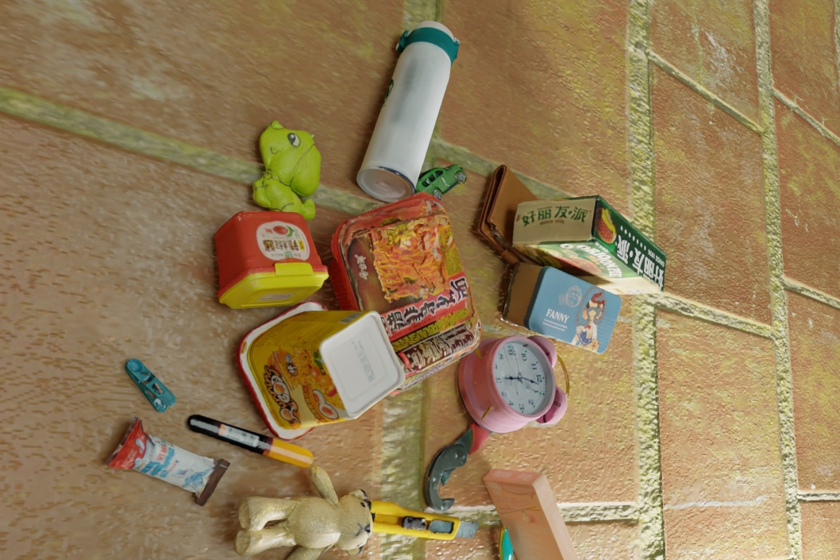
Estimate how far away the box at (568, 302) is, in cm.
96.2
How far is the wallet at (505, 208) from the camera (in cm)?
96.9
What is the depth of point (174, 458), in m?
0.61
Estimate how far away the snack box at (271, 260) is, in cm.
69.0
